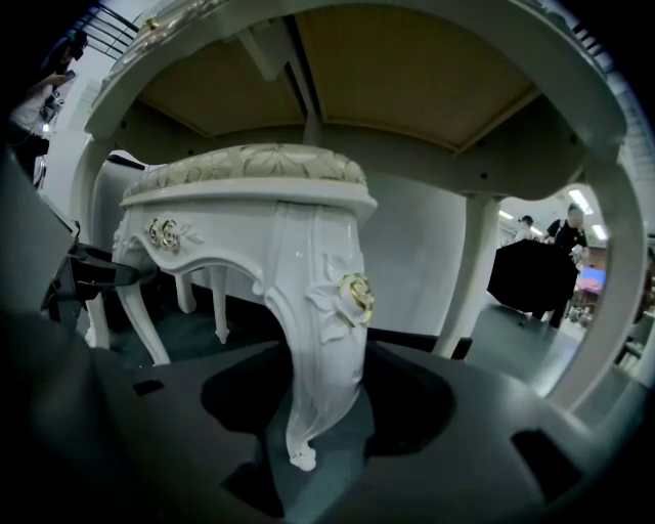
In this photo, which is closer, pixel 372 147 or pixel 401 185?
pixel 372 147

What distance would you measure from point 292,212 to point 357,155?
1.034 feet

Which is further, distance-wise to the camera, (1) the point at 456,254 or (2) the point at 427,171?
(1) the point at 456,254

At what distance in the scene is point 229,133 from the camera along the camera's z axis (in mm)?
305

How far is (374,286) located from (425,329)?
235 millimetres

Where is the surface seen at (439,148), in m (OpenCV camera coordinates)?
(0.251, -0.260, 0.258)

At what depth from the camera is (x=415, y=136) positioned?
0.25m

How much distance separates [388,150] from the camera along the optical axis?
0.28m

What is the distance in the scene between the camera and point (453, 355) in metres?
0.41

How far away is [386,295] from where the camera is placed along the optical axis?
0.43 metres

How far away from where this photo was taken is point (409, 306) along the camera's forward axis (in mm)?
430

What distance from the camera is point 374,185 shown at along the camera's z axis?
0.39 m

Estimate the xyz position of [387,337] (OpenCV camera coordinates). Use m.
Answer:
(0.178, 0.224, 0.427)

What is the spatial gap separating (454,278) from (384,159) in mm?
400

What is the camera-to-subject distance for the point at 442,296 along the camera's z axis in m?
0.41

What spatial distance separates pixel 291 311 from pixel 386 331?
459mm

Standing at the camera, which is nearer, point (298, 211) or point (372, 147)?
point (298, 211)

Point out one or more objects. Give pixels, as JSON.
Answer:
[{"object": "padded seat", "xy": [246, 165]}]
